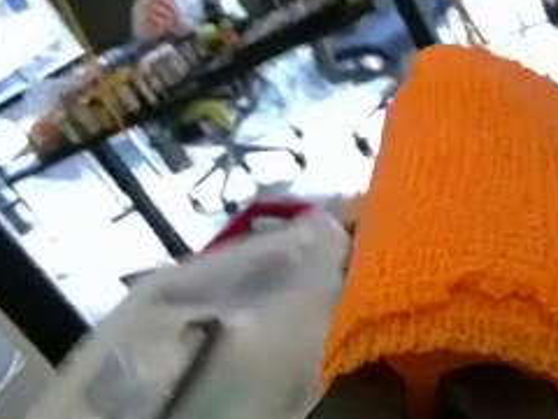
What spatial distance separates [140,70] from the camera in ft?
7.548

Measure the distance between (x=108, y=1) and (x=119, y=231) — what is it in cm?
112.6

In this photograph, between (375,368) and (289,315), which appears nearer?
(375,368)

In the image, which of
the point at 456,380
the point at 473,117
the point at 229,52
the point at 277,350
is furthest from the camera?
the point at 229,52

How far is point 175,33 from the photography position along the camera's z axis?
8.042 ft

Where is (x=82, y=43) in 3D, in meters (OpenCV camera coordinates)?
(-0.926, -0.784, 3.680)

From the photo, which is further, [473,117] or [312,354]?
[312,354]

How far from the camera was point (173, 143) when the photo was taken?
12.363ft

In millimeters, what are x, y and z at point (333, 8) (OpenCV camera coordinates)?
(139, -498, 1891)

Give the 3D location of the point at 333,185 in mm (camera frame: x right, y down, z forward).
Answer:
(235, -100, 3191)

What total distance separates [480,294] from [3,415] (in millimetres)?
3313

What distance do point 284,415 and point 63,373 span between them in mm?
190

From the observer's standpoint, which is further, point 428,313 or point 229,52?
point 229,52

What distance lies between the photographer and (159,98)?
2303mm

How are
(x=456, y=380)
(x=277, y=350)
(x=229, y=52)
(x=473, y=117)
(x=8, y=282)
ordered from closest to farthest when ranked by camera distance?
1. (x=456, y=380)
2. (x=473, y=117)
3. (x=277, y=350)
4. (x=8, y=282)
5. (x=229, y=52)

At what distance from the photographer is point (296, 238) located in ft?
1.510

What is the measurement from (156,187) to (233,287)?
10.649ft

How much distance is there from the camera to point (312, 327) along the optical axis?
0.402 meters

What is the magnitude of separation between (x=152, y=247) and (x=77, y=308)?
1848 mm

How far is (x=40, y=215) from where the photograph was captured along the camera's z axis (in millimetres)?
4090

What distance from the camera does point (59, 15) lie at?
386.1cm

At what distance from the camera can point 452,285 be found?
0.092m

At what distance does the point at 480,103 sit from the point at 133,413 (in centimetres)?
32.0
